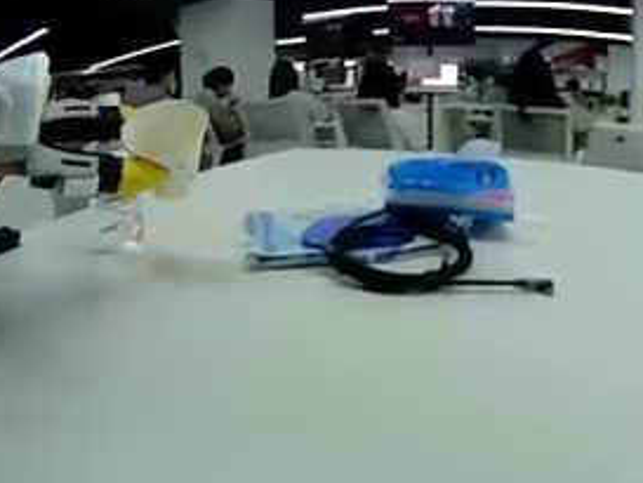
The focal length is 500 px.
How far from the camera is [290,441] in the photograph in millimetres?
218

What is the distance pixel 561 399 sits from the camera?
9.05 inches

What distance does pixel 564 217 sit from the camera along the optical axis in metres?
0.579

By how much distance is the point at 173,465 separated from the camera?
0.668 ft

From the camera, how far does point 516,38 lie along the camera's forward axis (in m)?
5.398

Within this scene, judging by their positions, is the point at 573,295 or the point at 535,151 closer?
the point at 573,295

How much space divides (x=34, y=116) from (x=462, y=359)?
344 millimetres

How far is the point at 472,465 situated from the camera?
0.192m

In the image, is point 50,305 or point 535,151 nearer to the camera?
point 50,305

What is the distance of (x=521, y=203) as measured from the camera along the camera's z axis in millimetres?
662

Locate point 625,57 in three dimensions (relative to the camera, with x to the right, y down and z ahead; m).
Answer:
(3.576, -2.387, 4.972)

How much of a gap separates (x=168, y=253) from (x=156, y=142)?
14.3cm

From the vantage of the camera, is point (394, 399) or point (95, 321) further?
point (95, 321)

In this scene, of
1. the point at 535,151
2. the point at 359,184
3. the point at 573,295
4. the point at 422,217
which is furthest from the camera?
the point at 535,151

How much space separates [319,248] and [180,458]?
27.7 cm

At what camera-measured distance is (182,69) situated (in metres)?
5.727

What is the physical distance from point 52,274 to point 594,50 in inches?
250.67

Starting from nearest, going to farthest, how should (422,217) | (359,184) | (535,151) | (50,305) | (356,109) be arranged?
(50,305)
(422,217)
(359,184)
(535,151)
(356,109)

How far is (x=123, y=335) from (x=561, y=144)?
2.876 metres

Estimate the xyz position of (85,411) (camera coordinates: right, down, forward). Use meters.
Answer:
(-0.135, 0.090, 0.247)

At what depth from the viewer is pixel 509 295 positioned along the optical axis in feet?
1.189

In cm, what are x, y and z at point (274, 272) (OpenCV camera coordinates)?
(-4.1, 2.7, 43.9)
